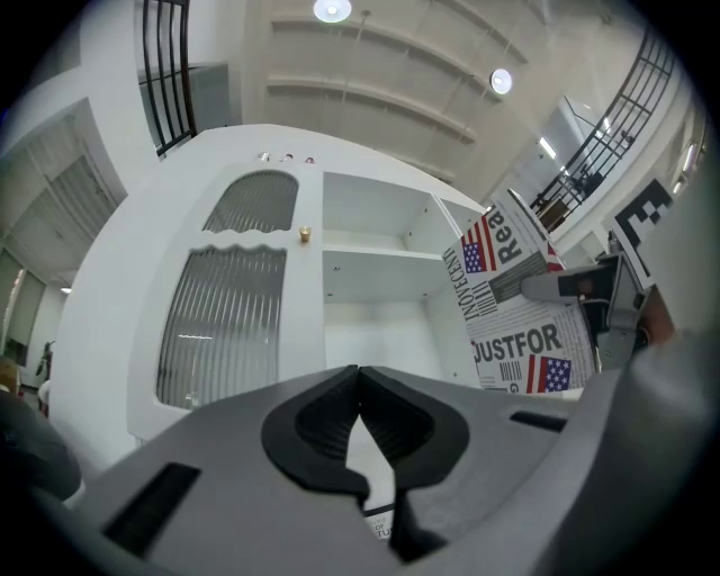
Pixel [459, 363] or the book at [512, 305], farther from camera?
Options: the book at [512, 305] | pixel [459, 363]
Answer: pixel [459, 363]
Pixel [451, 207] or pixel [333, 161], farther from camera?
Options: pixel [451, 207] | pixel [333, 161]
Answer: pixel [333, 161]
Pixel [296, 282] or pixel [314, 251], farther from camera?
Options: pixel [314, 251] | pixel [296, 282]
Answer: pixel [314, 251]
